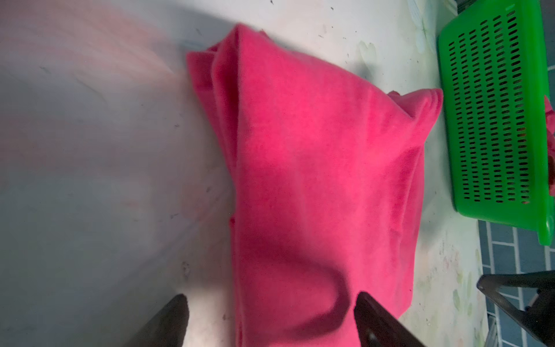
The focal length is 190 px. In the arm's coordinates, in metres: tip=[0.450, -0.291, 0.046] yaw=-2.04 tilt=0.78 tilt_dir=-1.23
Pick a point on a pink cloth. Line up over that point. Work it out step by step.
Pink cloth: pixel (322, 141)
Where the gripper would land: (239, 281)
Gap right in the image ~ 0.029 m
Gap up in the image ~ 0.076 m
Image right, in the arm's axes = (cos(yaw), sin(yaw)) = (cos(-2.04), sin(-2.04)) = (-0.452, -0.892)
Image up, in the arm's axes = (-sin(yaw), cos(yaw)) = (0.892, -0.452)
Move = gap right * image right + gap up * image up = 0.029 * (-0.452, -0.892) + 0.076 * (0.892, -0.452) = (0.055, -0.060) m
New position = tip + move = (0.450, -0.291) + (0.055, -0.060) = (0.505, -0.351) m
Distance to move = sqrt(0.055**2 + (-0.060)**2) = 0.081 m
Lined up before moving (within 0.02 m)? 0.081 >= 0.02, so no
